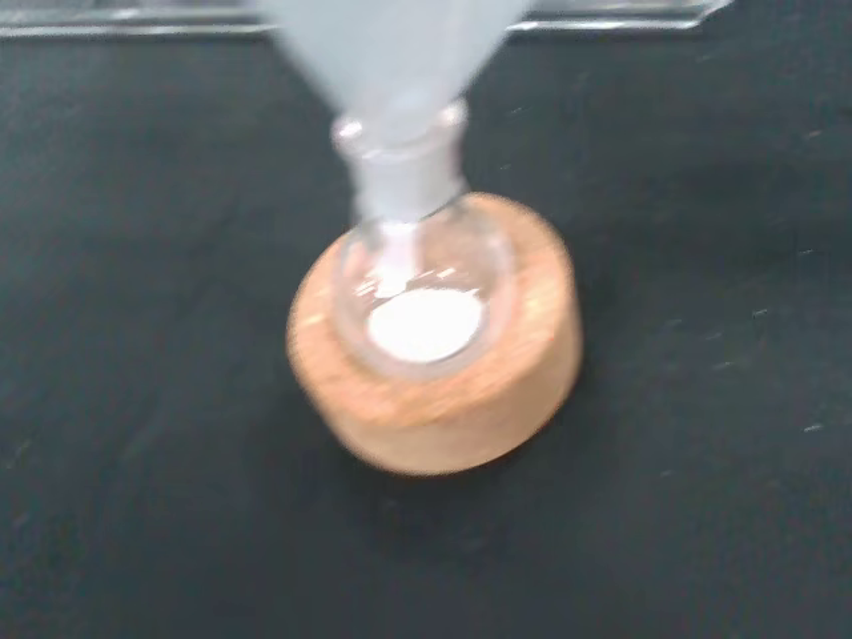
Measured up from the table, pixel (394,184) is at 8.0 centimeters.
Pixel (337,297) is 3.8 centimeters above the table.
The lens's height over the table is 20.2 centimeters.
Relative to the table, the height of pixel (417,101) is 10.3 centimeters.
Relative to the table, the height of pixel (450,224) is 5.9 centimeters.
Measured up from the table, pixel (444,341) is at 2.9 centimeters.
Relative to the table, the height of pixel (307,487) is 0.0 centimeters.
